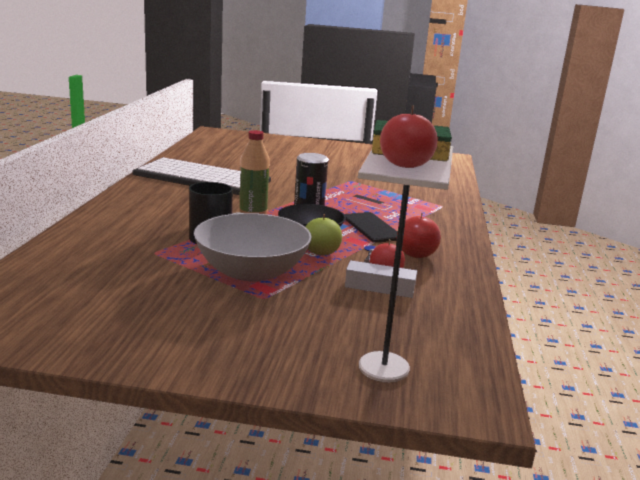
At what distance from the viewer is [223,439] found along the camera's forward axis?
1909 millimetres

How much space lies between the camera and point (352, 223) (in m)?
1.389

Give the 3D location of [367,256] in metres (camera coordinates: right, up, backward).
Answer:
(0.086, -0.030, -1.222)

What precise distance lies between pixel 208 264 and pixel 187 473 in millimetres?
844

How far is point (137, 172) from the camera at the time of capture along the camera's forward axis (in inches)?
62.87

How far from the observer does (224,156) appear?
1813 mm

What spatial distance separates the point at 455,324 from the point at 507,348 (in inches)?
3.51

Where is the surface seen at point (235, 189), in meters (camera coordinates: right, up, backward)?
(-0.190, 0.113, -1.521)

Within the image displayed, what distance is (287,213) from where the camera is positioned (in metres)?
1.361

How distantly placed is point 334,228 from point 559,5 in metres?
2.930

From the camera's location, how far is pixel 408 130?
2.351 feet

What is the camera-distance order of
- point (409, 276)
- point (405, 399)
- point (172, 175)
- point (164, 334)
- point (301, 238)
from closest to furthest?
1. point (405, 399)
2. point (164, 334)
3. point (409, 276)
4. point (301, 238)
5. point (172, 175)

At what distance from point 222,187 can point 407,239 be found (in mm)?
360

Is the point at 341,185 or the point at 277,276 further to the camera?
the point at 341,185

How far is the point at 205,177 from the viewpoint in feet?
5.165

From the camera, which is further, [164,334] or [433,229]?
[433,229]

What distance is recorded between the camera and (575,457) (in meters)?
1.944
